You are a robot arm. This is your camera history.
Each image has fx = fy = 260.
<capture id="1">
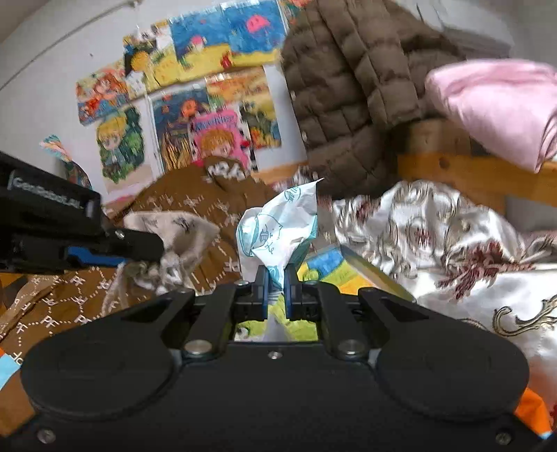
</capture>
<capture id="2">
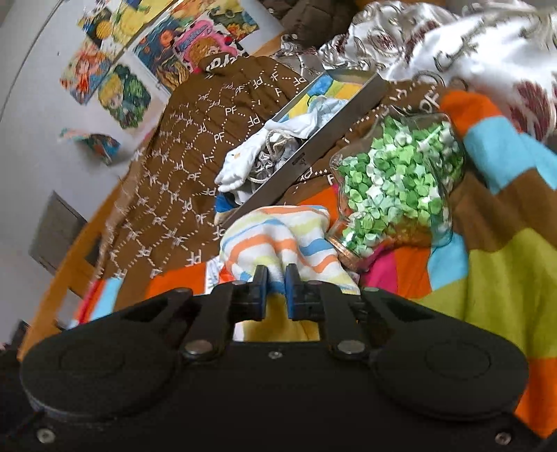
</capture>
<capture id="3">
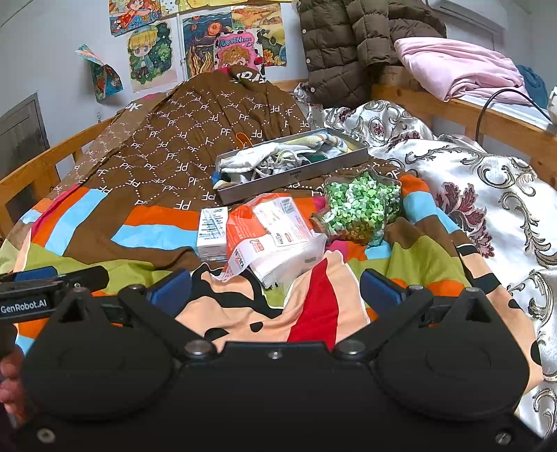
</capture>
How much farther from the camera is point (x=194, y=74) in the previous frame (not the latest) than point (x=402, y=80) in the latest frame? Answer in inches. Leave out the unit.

6.9

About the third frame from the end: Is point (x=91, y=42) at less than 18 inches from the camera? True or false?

False

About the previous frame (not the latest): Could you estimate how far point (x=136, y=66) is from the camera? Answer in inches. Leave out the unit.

38.1

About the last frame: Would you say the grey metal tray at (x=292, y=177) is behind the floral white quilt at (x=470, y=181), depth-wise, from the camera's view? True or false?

True

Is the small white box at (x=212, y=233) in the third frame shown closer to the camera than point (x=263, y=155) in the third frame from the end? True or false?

True

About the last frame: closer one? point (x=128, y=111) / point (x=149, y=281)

point (x=149, y=281)

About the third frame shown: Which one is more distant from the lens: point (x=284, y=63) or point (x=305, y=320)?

point (x=284, y=63)

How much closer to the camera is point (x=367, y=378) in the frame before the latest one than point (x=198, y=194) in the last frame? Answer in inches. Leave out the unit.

20.7

